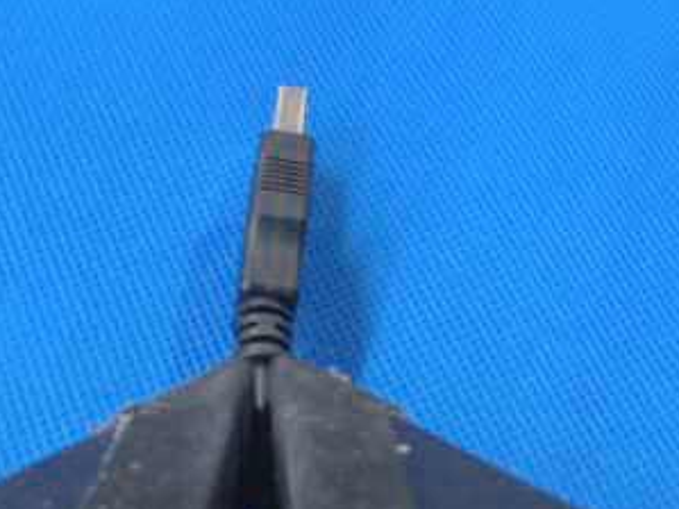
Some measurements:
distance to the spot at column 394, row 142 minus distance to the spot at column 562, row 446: 31 mm.
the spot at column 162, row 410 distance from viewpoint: 124 mm.
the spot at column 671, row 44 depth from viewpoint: 235 mm.
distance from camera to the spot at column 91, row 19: 226 mm.
